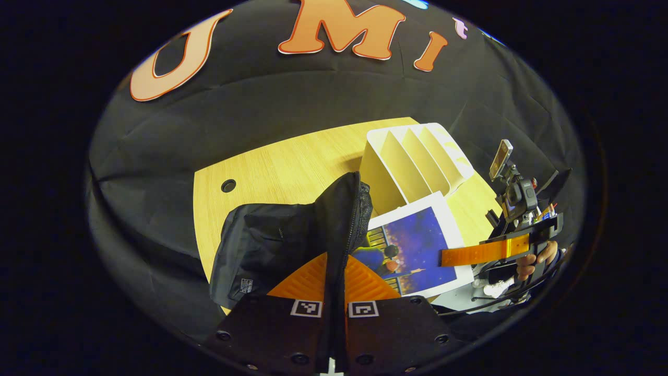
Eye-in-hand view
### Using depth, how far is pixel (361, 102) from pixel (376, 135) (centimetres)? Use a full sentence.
The distance of pixel (361, 102) from pixel (376, 135) is about 28.5 cm.

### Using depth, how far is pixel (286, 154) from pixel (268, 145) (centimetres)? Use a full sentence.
The distance of pixel (286, 154) from pixel (268, 145) is about 9.5 cm.

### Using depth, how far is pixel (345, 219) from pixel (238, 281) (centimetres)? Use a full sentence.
The distance of pixel (345, 219) from pixel (238, 281) is about 29.2 cm.

